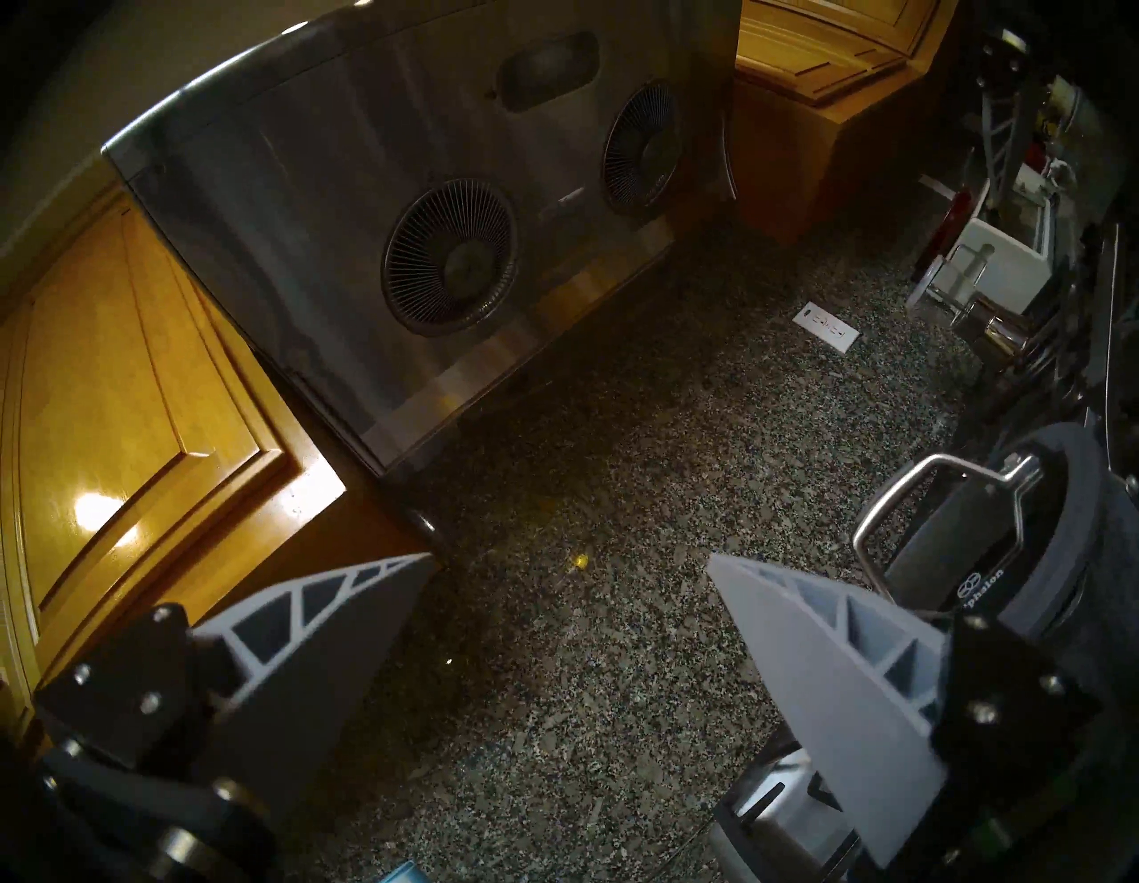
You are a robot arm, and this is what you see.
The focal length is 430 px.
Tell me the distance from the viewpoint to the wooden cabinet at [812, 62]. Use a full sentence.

The distance between the lens and the wooden cabinet at [812, 62] is 0.713 m.

